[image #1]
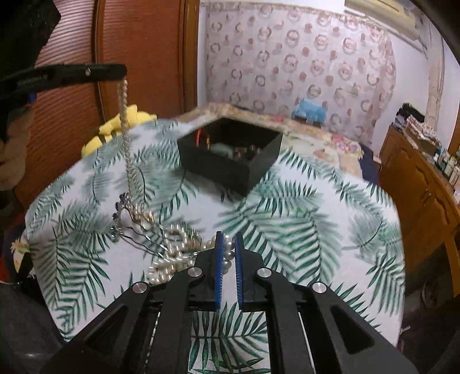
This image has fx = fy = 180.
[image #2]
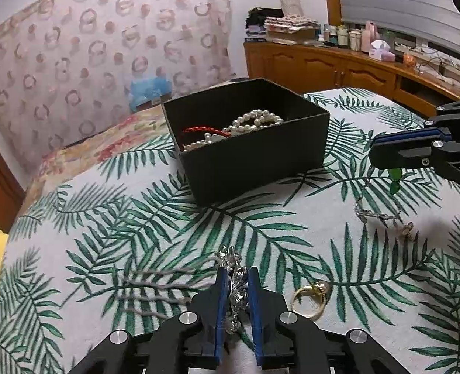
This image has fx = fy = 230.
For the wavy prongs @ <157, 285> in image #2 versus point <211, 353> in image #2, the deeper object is the wavy prongs @ <157, 285> in image #2.
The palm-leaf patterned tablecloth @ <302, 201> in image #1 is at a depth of 0.245m.
